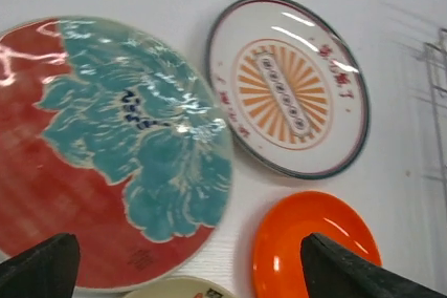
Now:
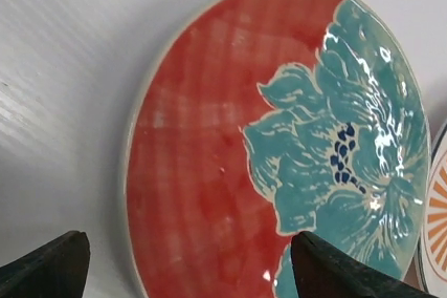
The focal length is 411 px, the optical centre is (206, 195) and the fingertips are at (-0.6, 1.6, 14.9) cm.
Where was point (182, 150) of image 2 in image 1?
out of view
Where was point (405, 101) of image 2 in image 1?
[158, 53]
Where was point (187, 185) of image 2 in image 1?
[17, 187]
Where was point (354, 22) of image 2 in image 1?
[77, 31]
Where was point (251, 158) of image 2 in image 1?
[59, 149]
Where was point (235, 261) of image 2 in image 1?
[85, 217]
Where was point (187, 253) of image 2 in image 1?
[42, 226]
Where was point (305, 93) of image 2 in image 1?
[76, 90]
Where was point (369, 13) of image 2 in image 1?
[82, 20]
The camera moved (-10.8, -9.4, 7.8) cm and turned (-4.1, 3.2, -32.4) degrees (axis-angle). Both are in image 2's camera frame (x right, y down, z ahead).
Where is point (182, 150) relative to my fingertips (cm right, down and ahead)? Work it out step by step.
Same point in image 1: out of view, so can't triangulate
Depth by eye ≈ 18.9 cm
Right of the camera = (x - centre x) × depth / focal length = (182 - 206) × 18.9 / 411 = -1.1 cm
Down from the camera = (y - centre y) × depth / focal length = (150 - 195) × 18.9 / 411 = -2.1 cm
Offset = (right, down, depth) - fingertips = (-1.1, -2.1, 18.9) - (-0.6, 1.6, 14.9) = (-0.5, -3.7, 4.0) cm
Between the fingers? no
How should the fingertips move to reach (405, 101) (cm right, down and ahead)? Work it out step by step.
Same point in image 1: (158, 53)
Lens distortion: small
Corrected for the turn = (158, 53) rotated by (4.1, -3.2, 32.4) degrees = (229, 10)
Shift in x = 229 - 405 = -176 px
Pixels from centre = 229 - 206 = 23 px
Depth = (focal length × move right - pixels from centre × move ahead) / shift = (411 × (-10.8) - 23 × 7.8) / (-176) = (-4438.8 - 179.4) / (-176) = -4618.2 / (-176) = 26.2 cm
Right of the camera ≈ 12.8 cm
Down from the camera ≈ -6.1 cm
Offset = (right, down, depth) - fingertips = (12.8, -6.1, 26.2) - (-0.6, 1.6, 14.9) = (13.4, -7.7, 11.3) cm
Between the fingers? no
